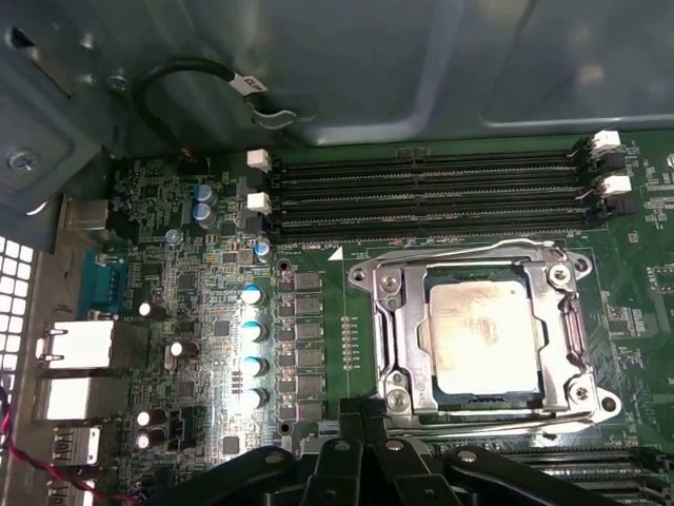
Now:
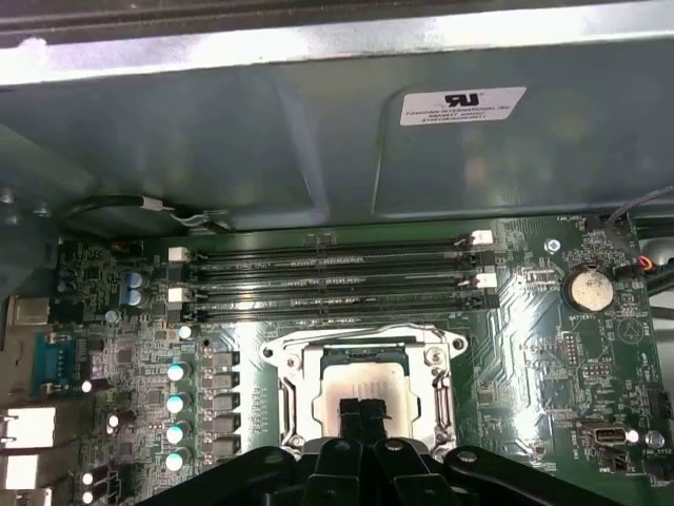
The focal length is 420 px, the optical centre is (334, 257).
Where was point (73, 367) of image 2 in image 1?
[124, 294]
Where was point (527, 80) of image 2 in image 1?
out of view
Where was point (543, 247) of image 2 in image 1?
[667, 162]
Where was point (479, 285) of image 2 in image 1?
[609, 190]
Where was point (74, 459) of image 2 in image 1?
[123, 400]
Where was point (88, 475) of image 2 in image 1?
[145, 415]
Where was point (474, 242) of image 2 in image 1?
[598, 146]
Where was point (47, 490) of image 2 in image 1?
[94, 430]
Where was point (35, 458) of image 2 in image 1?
[86, 381]
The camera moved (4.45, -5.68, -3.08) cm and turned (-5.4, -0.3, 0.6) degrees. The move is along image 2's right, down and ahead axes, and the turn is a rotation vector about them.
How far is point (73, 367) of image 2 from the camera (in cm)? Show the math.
Match in image 1: (124, 294)
Lens distortion: small
With the camera's turn undone = (124, 294) rotated by (5.4, 0.3, -0.6) degrees = (128, 256)
Parallax in y = 256 - 367 = -111 px
Pixels from centre = 256 - 257 = -1 px
Depth = (focal length * move down - pixels from centre * move ahead) / parallax = (420 * (-5.68) - (-1) * (-3.08)) / (-111) = (-2385.6 - 3.08) / (-111) = -2388.68 / (-111) = 21.5 cm
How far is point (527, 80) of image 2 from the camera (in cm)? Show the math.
Match in image 1: out of view, so can't triangulate
Depth by eye ≈ 9.9 cm
